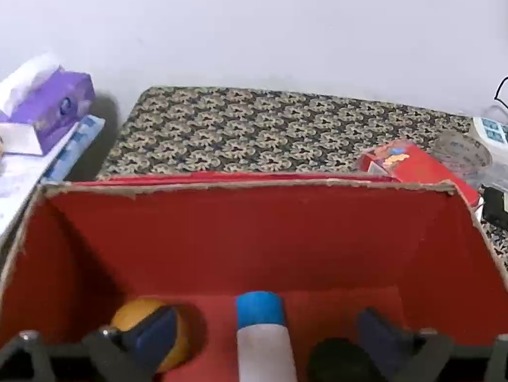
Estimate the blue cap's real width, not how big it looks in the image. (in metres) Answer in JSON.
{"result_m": 0.036}

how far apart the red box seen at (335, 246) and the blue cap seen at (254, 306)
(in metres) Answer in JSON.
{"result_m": 0.079}

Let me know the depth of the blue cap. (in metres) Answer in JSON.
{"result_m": 0.281}

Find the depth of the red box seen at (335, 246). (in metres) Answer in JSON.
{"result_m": 0.278}

